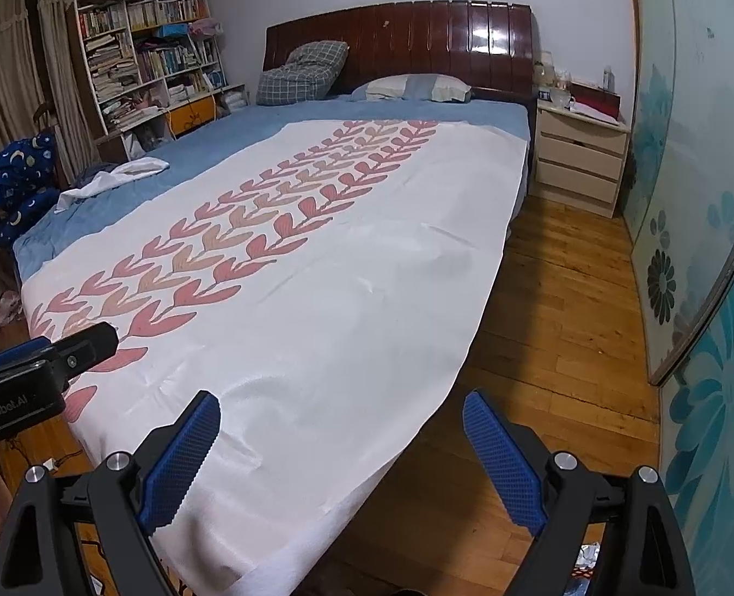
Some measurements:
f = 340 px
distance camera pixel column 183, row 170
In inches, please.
Around 38.3 inches.
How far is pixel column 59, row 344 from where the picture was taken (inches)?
Around 4.0 inches.
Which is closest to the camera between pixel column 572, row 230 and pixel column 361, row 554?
Pixel column 361, row 554.
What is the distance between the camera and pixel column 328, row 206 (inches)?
Around 23.0 inches.
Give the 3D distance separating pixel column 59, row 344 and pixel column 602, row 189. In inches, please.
Around 76.1 inches.
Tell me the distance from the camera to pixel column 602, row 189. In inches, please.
Around 53.0 inches.
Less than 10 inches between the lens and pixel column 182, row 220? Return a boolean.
False
